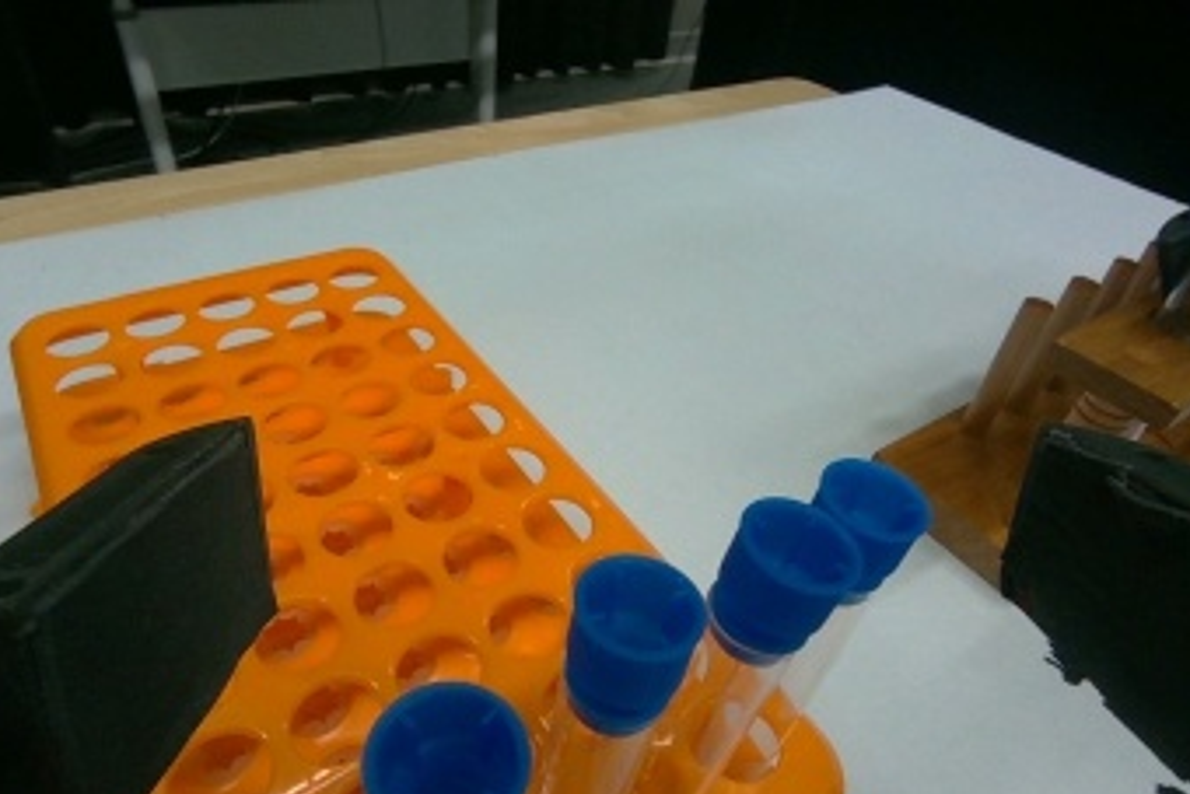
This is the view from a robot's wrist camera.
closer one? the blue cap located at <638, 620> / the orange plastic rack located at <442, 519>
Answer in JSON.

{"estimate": "blue cap"}

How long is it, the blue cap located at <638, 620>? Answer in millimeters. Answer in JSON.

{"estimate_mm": 22}

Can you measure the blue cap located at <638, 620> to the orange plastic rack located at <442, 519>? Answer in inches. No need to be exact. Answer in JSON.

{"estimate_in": 5}

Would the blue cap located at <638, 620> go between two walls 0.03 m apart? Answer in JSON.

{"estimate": true}

